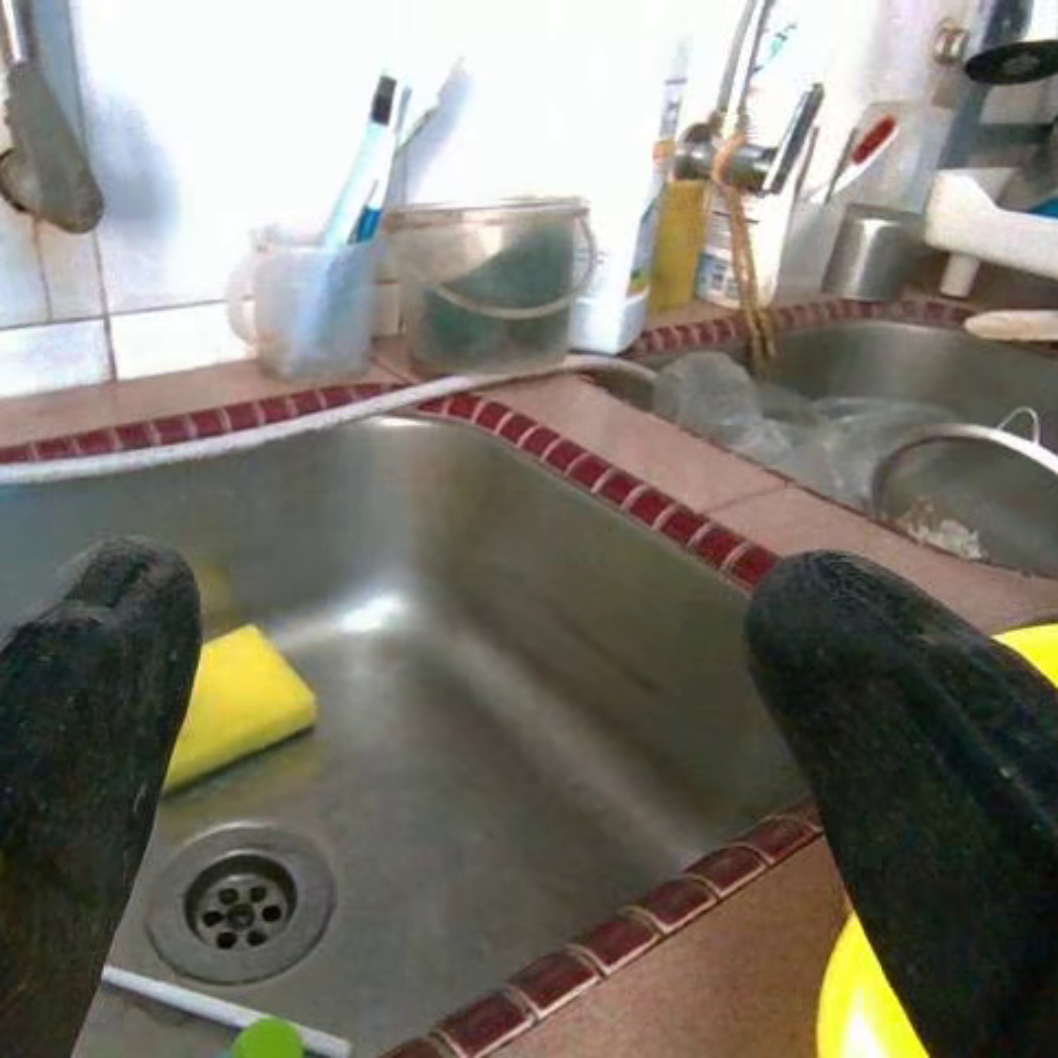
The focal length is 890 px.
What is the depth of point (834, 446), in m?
0.68
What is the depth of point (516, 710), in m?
0.49
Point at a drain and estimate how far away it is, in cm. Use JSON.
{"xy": [241, 902], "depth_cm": 40.0}
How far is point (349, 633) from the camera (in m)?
0.53
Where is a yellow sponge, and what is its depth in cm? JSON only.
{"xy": [252, 699], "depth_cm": 46.6}
